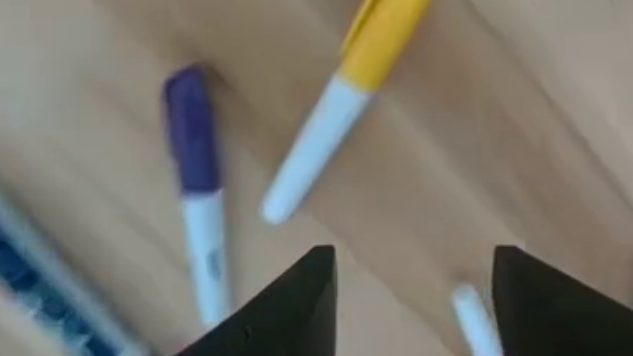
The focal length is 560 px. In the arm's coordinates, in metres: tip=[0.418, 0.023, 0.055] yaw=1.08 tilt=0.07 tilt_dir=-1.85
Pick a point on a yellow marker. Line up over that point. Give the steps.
Yellow marker: at (353, 84)
Going straight down, the gripper lands at: (409, 149)
Error right in the image ~ -0.015 m
Error up in the image ~ 0.022 m
Image right, in the arm's axes = (cos(yaw), sin(yaw)) = (cos(1.08), sin(1.08)) = (0.471, 0.882)
Image up, in the arm's axes = (-sin(yaw), cos(yaw)) = (-0.882, 0.471)
Move = error right * image right + error up * image up = -0.015 * (0.471, 0.882) + 0.022 * (-0.882, 0.471) = (-0.026, -0.003) m
Goal = tip + move = (0.418, 0.023) + (-0.026, -0.003) = (0.392, 0.020) m
Length of the move = sqrt((-0.026)**2 + (-0.003)**2) = 0.026 m
Lined up already (within 0.02 m)? 0.026 >= 0.02, so no
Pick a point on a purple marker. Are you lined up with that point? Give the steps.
Purple marker: at (197, 172)
Going straight down, the gripper lands at: (409, 149)
Error right in the image ~ -0.061 m
Error up in the image ~ -0.004 m
Image right, in the arm's axes = (cos(yaw), sin(yaw)) = (cos(1.08), sin(1.08)) = (0.471, 0.882)
Image up, in the arm's axes = (-sin(yaw), cos(yaw)) = (-0.882, 0.471)
Move = error right * image right + error up * image up = -0.061 * (0.471, 0.882) + (-0.004) * (-0.882, 0.471) = (-0.025, -0.056) m
Goal = tip + move = (0.418, 0.023) + (-0.025, -0.056) = (0.393, -0.033) m
Length of the move = sqrt((-0.025)**2 + (-0.056)**2) = 0.061 m
Lined up (within 0.02 m)? 0.061 >= 0.02, so no
